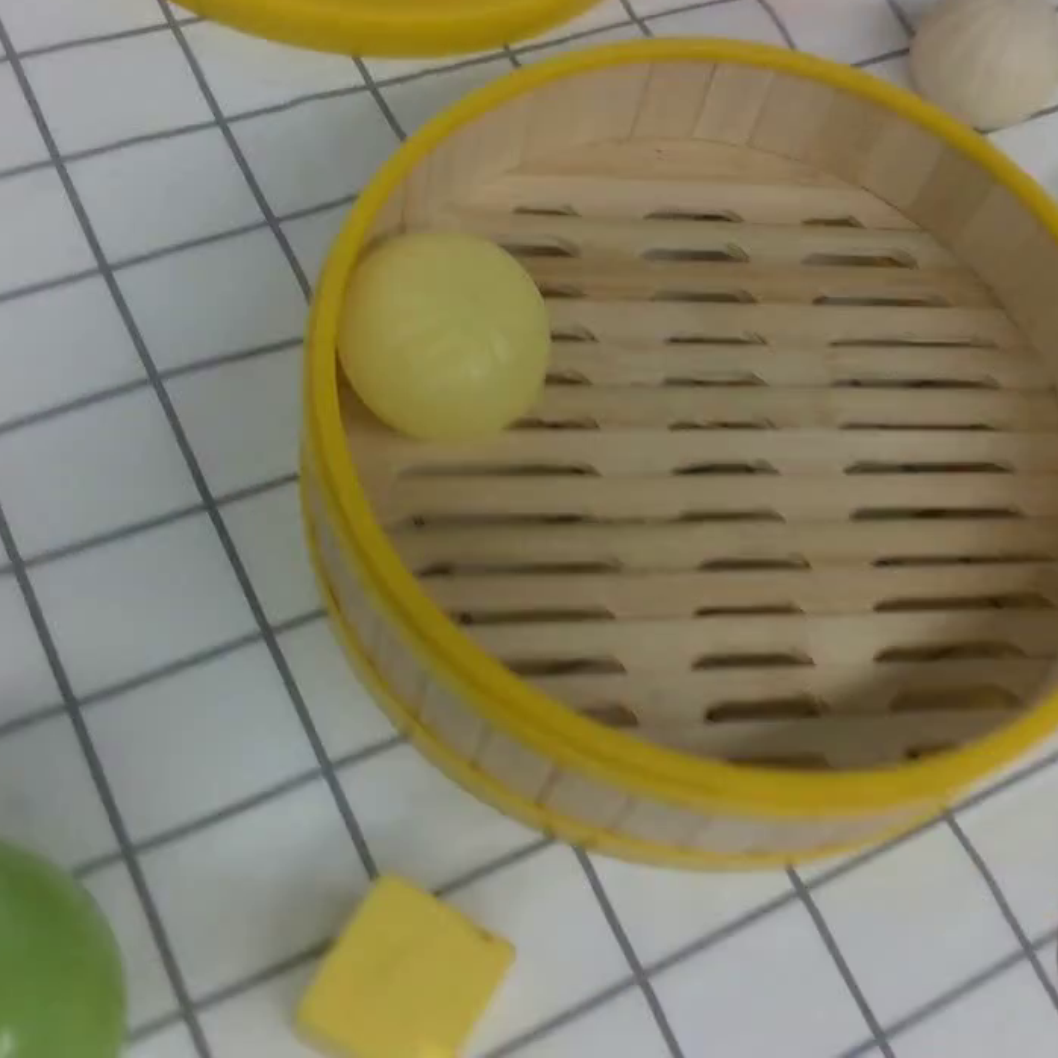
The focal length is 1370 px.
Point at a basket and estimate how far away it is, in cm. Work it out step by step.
Location: (728, 605)
Edge pixels: (632, 43), (824, 853)
Size in pixels = sqrt((824 - 632)**2 + (853 - 43)**2) = 832 px
True size ~ 21.7 cm
Distance = focal length * true size / size in pixels = 1370 * 21.7 / 832 = 35.7 cm
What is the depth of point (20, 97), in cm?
39.6
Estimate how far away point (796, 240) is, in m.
0.399
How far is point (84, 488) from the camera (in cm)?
35.2
